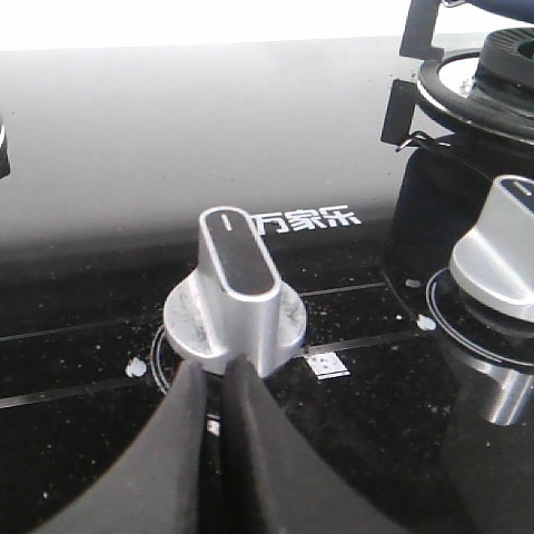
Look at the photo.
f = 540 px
the knob at (234, 308) width estimate: 3.9 cm
the knob at (234, 308) range from camera: 13.4 cm
